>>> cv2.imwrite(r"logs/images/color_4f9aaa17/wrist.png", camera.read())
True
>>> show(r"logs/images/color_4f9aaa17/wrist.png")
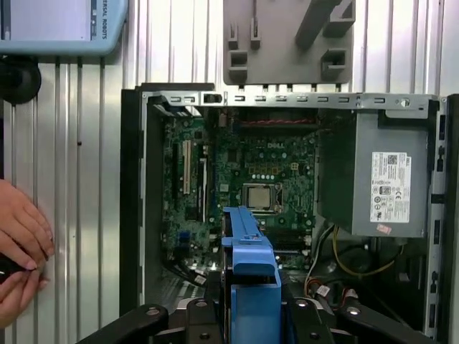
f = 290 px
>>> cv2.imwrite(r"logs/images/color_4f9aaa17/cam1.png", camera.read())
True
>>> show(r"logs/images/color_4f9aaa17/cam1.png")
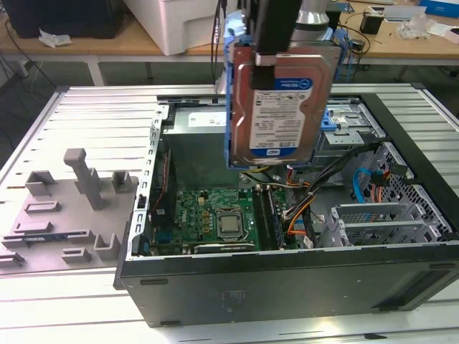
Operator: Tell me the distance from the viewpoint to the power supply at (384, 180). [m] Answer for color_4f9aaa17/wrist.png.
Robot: About 0.314m
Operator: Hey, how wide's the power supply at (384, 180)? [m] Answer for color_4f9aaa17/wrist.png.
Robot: About 0.166m
